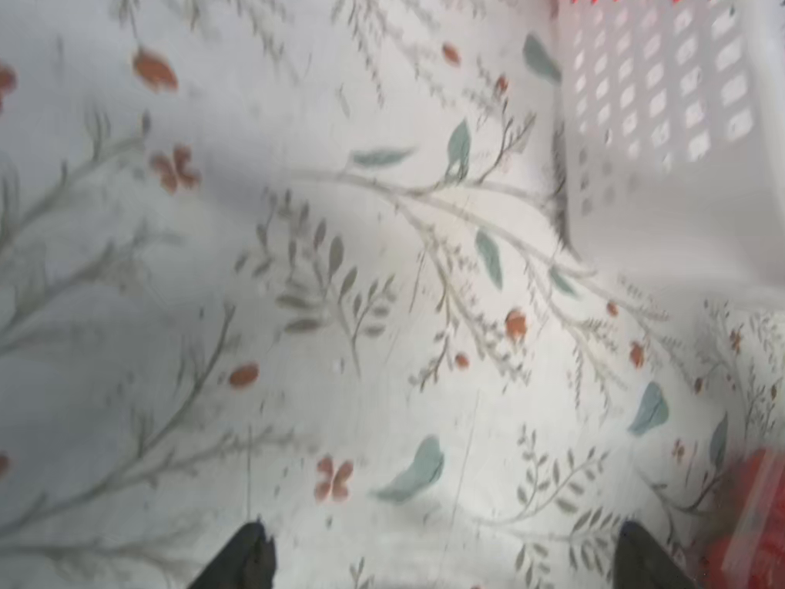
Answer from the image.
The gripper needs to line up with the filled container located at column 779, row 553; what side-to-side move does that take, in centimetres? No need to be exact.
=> Probably 14 cm to the right.
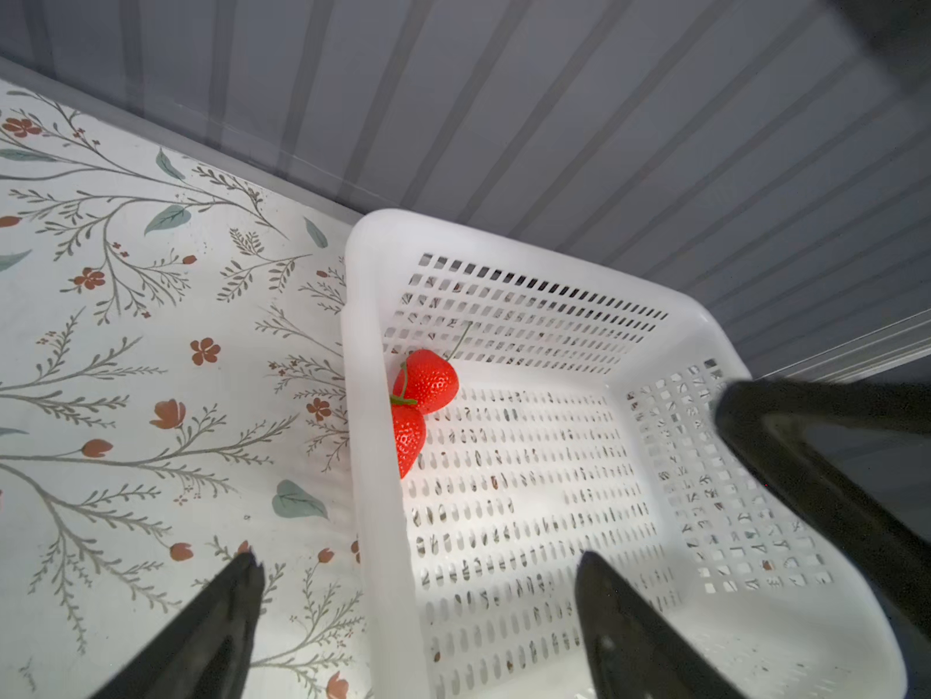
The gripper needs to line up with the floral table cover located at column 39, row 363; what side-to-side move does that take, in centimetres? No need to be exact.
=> Probably 18 cm to the left.
